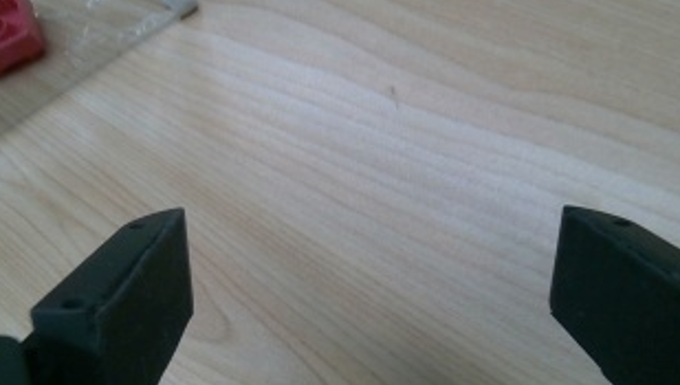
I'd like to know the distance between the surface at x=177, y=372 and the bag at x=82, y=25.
Roughly 161 millimeters.

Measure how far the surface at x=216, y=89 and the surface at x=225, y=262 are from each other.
Roughly 72 millimeters.

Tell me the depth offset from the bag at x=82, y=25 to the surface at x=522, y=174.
Roughly -55 millimeters.

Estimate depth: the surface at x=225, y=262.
Roughly 158 millimeters.

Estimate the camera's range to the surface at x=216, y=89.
Roughly 188 millimeters.

